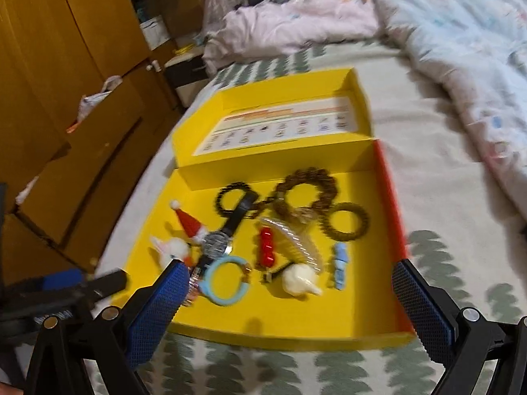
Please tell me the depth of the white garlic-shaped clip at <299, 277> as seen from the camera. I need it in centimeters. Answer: approximately 22.8cm
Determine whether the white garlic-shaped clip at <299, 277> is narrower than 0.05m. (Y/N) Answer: Y
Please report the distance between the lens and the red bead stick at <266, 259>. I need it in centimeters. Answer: approximately 27.0cm
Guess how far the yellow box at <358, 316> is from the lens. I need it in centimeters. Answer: approximately 21.5cm
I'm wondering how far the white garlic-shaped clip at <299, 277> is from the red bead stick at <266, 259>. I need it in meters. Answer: approximately 0.055m
